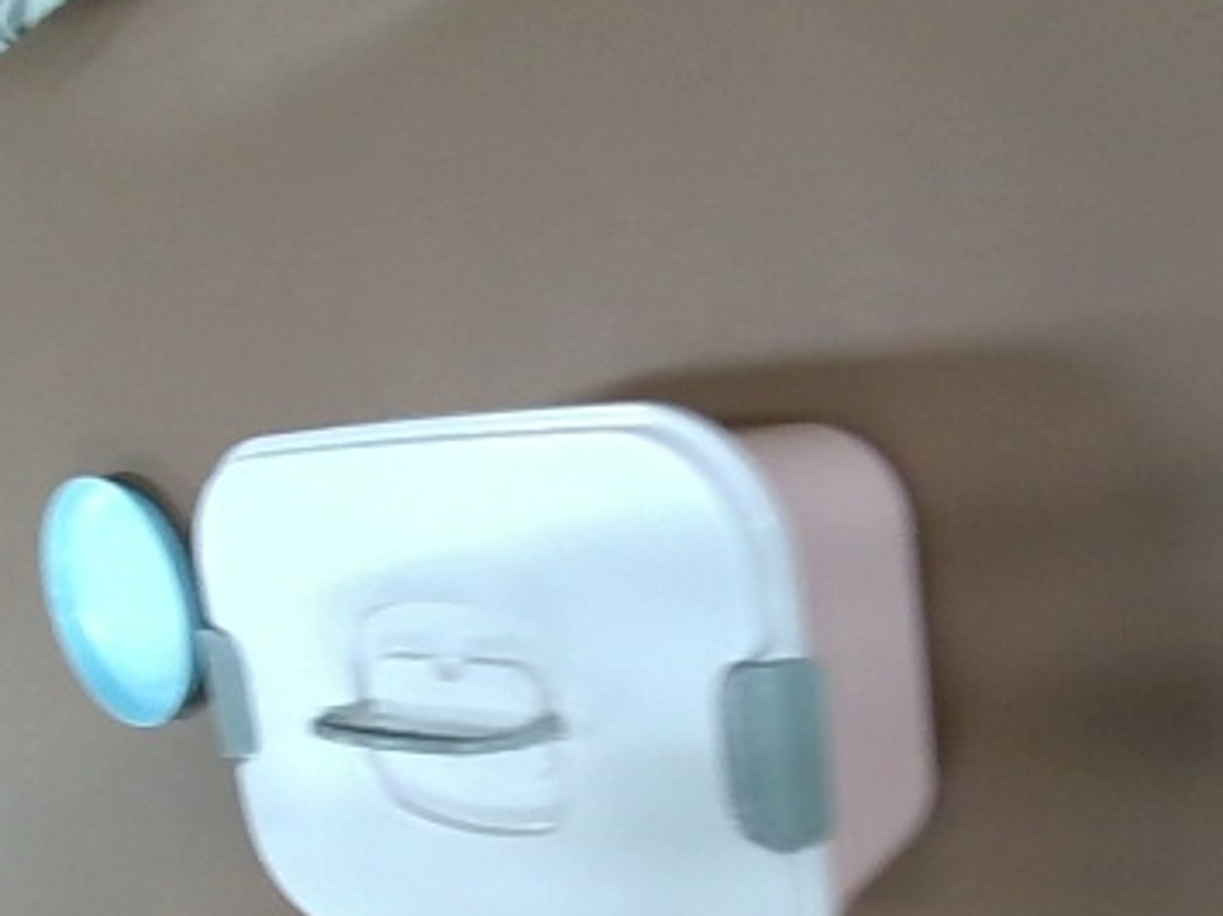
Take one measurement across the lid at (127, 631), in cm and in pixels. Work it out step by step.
True size: about 17.6 cm
Edges: (94, 481), (148, 723)
Size in pixels = sqrt((148 - 94)^2 + (723 - 481)^2) = 248 px
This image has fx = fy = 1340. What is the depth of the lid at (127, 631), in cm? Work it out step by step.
Depth = focal length * true size / size in pixels = 1340 * 17.6 / 248 = 95.1 cm
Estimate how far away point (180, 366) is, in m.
0.86
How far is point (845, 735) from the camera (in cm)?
48.8
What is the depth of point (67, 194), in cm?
89.1
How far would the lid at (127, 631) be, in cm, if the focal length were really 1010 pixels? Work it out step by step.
Depth = focal length * true size / size in pixels = 1010 * 17.6 / 248 = 71.7 cm
